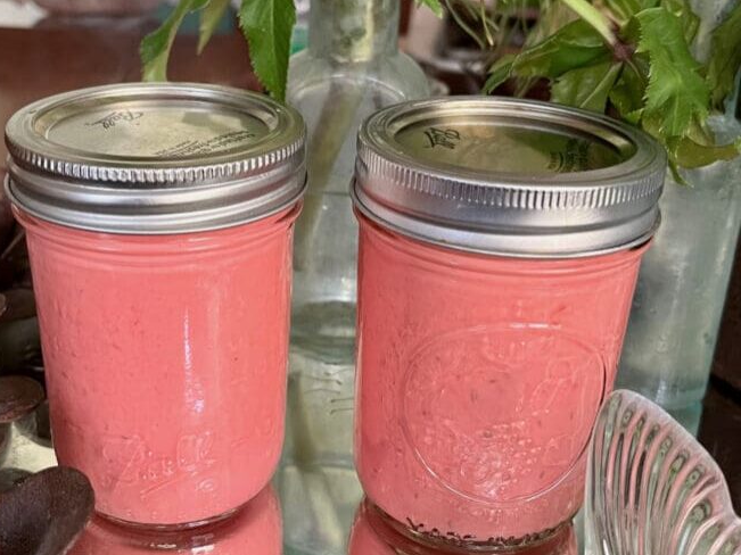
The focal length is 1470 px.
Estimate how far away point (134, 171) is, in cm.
33.7
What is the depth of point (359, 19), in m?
0.45
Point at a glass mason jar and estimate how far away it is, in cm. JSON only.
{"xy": [493, 306], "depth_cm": 34.7}
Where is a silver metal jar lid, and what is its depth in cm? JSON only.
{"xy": [509, 176], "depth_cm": 33.8}
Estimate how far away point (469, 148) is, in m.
0.37
